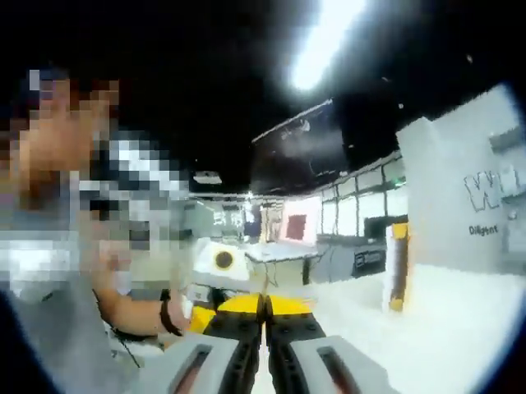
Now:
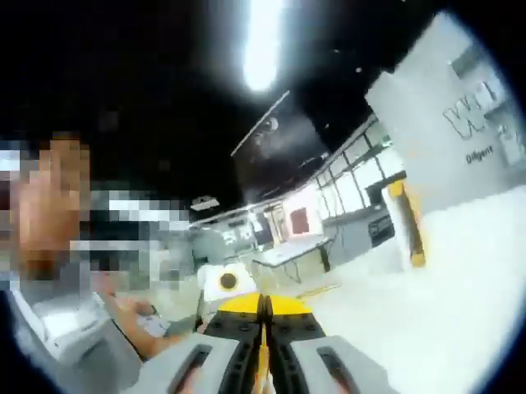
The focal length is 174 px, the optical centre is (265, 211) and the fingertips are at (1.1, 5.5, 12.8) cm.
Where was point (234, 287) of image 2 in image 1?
[228, 268]
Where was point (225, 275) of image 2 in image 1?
[224, 253]
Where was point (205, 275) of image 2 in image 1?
[203, 247]
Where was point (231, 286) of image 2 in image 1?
[225, 266]
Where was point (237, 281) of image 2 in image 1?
[232, 263]
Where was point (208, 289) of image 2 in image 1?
[201, 261]
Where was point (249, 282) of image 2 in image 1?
[243, 269]
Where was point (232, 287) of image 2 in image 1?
[226, 267]
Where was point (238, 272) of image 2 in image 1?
[236, 255]
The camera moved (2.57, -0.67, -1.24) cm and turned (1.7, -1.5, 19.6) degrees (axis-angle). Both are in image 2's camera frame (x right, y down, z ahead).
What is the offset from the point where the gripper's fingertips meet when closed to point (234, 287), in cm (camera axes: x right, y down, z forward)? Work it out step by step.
Match in image 1: (228, 268)
Lens distortion: too large to triangulate
Estimated depth ≈ 21.6 cm
Right of the camera ≈ -4.2 cm
Down from the camera ≈ 10.4 cm
From the fingertips = (right, down, depth) - fingertips = (-4.2, 10.4, 21.6) - (1.1, 5.5, 12.8) = (-5.3, 4.9, 8.8) cm
Between the fingers? no
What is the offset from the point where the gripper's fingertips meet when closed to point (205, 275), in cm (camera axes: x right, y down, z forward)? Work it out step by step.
Match in image 1: (203, 247)
Lens distortion: too large to triangulate
Estimated depth ≈ 22.2 cm
Right of the camera ≈ -8.4 cm
Down from the camera ≈ 9.1 cm
From the fingertips = (right, down, depth) - fingertips = (-8.4, 9.1, 22.2) - (1.1, 5.5, 12.8) = (-9.5, 3.6, 9.4) cm
Between the fingers? no
